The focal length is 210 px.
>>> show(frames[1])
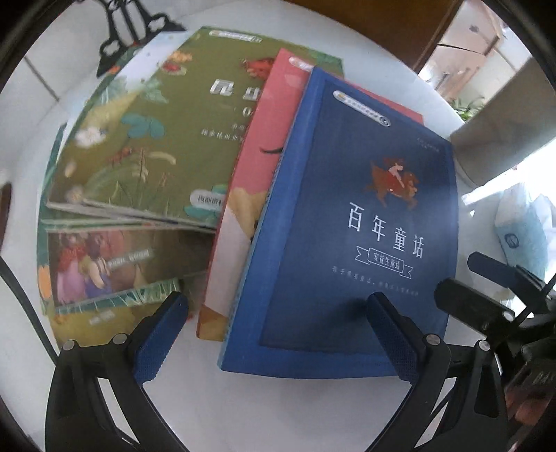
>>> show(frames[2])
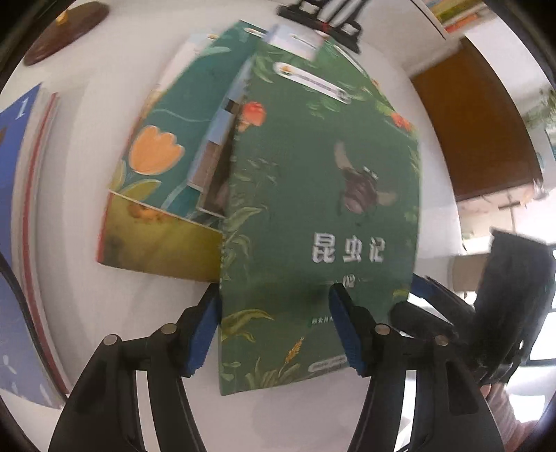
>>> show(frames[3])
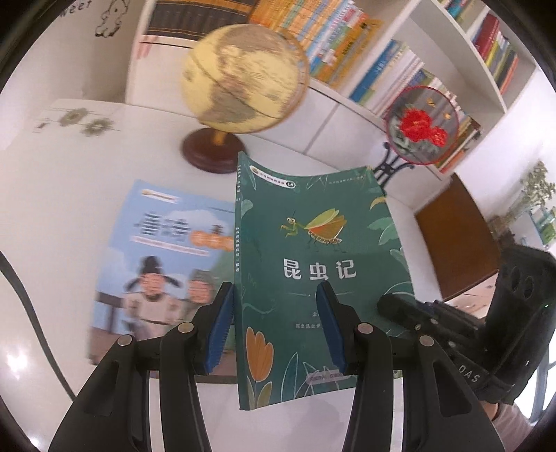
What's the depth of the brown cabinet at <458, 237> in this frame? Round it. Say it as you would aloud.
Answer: Forty-nine centimetres
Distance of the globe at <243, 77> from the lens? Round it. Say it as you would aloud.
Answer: Twenty-one centimetres
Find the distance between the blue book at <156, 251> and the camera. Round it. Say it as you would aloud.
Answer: Twenty centimetres
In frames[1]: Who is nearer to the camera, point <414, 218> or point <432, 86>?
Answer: Point <414, 218>
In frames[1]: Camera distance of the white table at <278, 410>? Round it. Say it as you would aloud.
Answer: Nine centimetres
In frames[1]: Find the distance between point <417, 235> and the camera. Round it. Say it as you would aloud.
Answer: Eleven centimetres
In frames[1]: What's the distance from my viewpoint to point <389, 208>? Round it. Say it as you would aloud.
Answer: Eleven centimetres
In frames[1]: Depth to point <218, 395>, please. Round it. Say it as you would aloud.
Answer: Nine centimetres
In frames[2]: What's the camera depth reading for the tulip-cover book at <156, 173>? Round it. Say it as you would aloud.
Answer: Ten centimetres
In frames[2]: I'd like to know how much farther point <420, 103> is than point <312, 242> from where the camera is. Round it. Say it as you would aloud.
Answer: Twenty-three centimetres
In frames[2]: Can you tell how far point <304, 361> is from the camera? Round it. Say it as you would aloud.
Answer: Twelve centimetres
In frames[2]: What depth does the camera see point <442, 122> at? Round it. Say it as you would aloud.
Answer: Thirty-three centimetres
